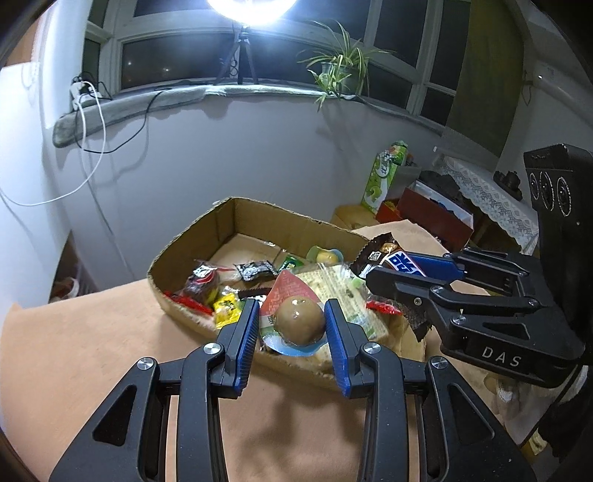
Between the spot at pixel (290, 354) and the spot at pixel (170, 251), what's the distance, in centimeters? About 16.4 cm, straight-line.
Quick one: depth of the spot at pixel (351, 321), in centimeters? The camera is 20.4 cm from the spot at pixel (351, 321).
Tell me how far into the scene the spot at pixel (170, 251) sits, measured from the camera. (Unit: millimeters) That's 207 mm.
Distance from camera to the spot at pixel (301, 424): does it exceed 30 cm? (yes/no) no
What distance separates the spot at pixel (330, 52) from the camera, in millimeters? That's 597 mm.
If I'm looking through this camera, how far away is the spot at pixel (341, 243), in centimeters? Its depth is about 27.7 cm.
